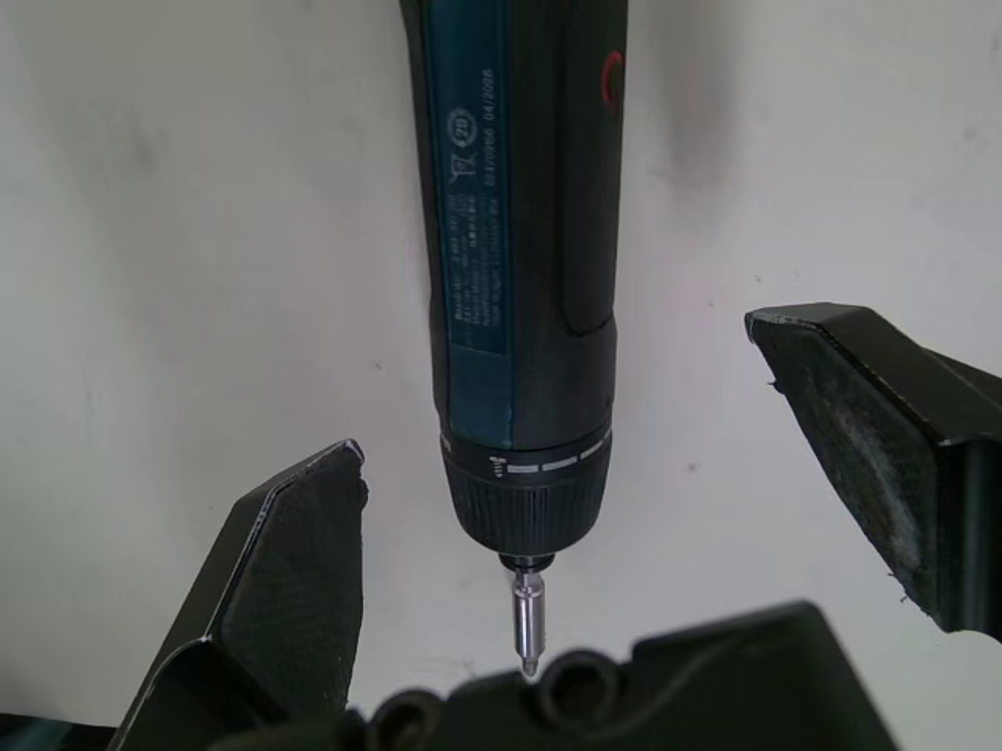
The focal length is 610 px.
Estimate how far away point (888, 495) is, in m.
0.071
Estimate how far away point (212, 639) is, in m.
0.062
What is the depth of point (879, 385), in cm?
6.9
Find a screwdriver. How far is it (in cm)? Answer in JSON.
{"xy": [517, 79], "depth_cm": 8.5}
